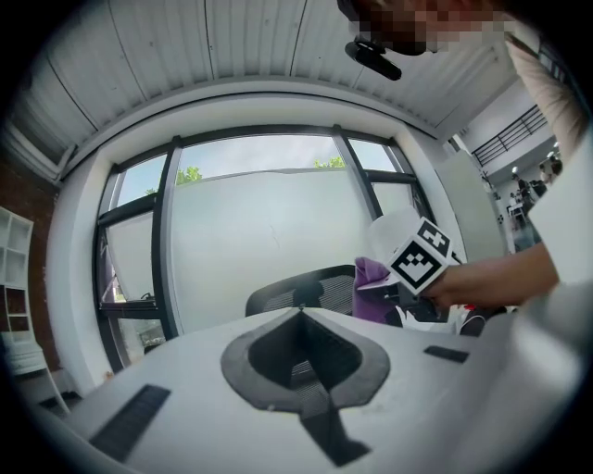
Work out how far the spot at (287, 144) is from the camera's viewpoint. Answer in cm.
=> It's about 126.2cm away.
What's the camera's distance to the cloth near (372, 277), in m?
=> About 0.256m.
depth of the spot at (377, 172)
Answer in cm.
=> About 127.2cm from the camera.
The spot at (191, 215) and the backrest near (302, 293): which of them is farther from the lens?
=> I'd go with the spot at (191, 215).
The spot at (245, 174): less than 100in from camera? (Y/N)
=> Y
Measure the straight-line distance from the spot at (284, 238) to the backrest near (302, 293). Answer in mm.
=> It comes to 724mm.
